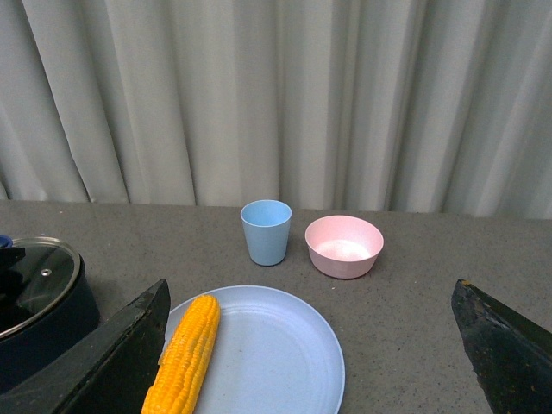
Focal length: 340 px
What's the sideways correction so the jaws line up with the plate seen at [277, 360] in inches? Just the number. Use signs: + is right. -0.3
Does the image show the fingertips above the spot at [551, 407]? yes
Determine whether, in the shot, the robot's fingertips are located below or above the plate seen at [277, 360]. above
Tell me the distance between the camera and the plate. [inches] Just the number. 15.3
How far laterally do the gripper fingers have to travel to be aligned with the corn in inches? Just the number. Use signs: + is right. -3.9
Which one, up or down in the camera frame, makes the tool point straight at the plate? down
